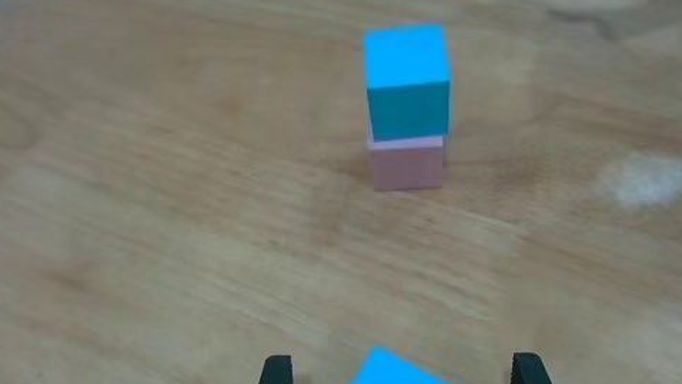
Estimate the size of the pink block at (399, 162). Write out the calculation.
Actual size ≈ 3.0 cm
Opposite edges: (371, 162), (444, 162)
Apparent size = 444 - 371 = 73 px
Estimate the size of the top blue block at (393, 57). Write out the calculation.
Actual size ≈ 3.0 cm
Opposite edges: (365, 60), (446, 53)
Apparent size = √((446 - 365)² + (60 - 53)²) = 81 px
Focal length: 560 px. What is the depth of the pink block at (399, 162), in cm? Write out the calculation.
Depth = focal length · actual size / apparent size = 560 · 3.0 / 73 = 23.0 cm
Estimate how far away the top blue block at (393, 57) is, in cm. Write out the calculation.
Depth = focal length · actual size / apparent size = 560 · 3.0 / 81 = 20.7 cm
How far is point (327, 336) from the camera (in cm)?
21.6
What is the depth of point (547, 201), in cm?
23.6
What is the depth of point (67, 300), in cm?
23.5
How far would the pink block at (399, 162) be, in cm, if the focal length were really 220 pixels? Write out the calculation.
Depth = focal length · actual size / apparent size = 220 · 3.0 / 73 = 9.0 cm
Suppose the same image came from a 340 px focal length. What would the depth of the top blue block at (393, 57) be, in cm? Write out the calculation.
Depth = focal length · actual size / apparent size = 340 · 3.0 / 81 = 12.6 cm
